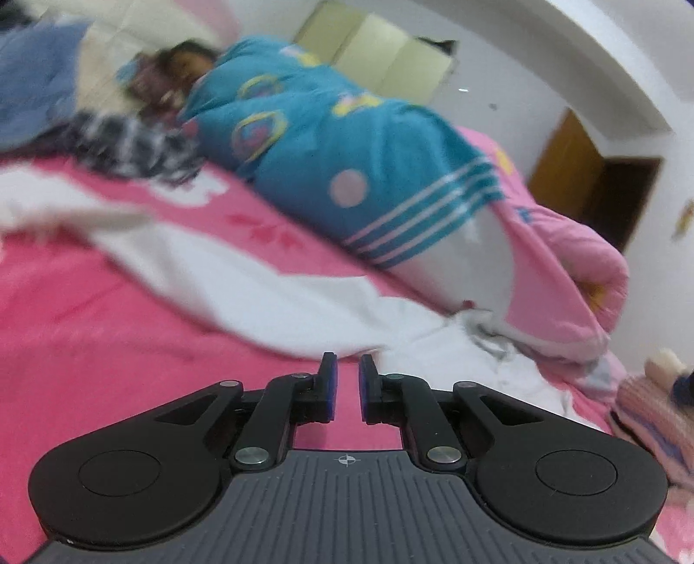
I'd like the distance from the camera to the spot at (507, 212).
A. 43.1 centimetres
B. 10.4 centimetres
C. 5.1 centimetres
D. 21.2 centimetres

A

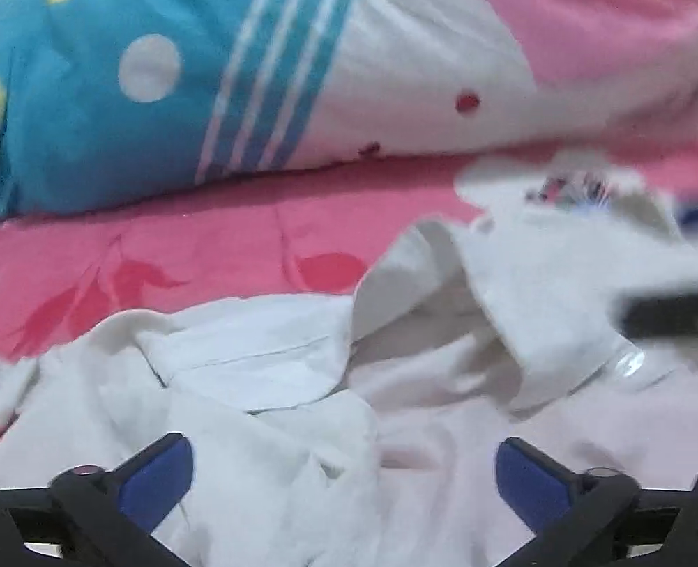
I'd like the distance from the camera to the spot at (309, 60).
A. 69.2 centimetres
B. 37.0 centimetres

B

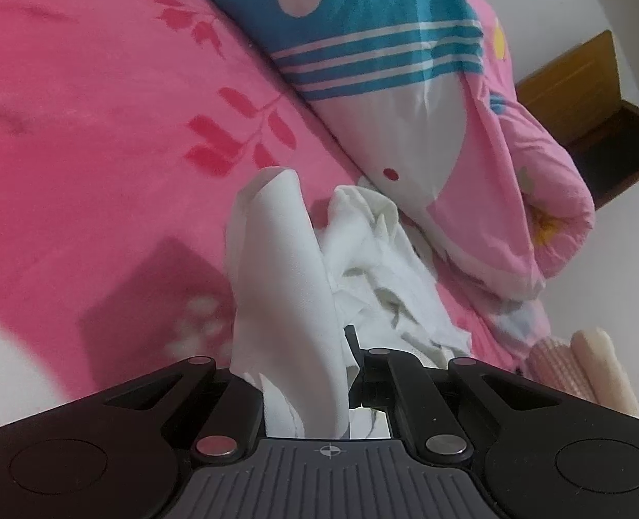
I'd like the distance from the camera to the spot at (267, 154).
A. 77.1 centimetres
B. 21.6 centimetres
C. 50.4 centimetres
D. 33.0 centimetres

D

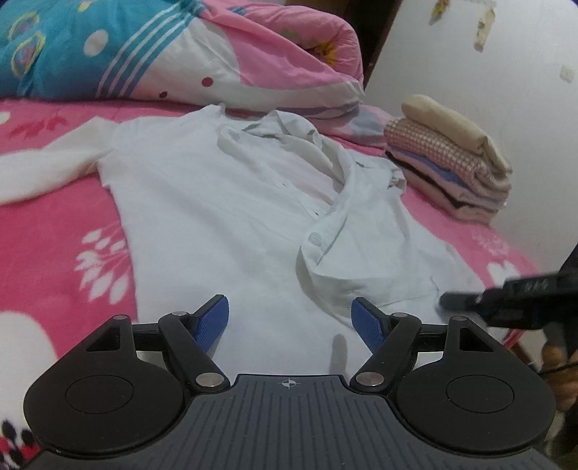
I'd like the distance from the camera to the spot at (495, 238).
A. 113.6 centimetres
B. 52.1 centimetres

B

